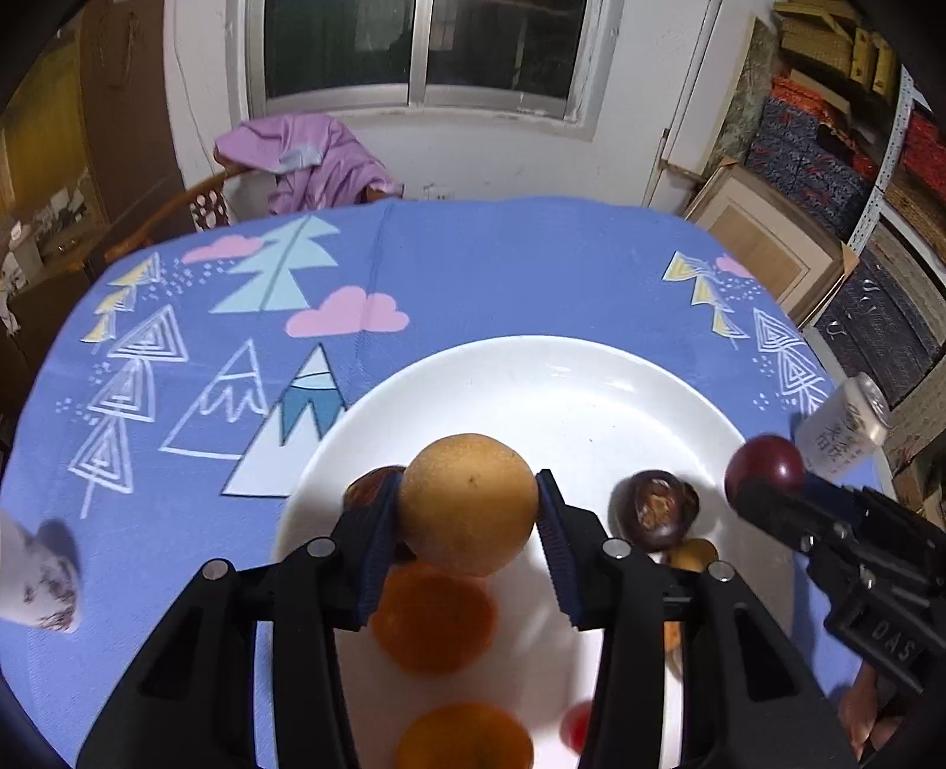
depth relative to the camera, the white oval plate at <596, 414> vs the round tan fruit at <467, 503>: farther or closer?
farther
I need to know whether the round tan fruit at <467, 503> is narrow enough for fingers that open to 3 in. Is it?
yes
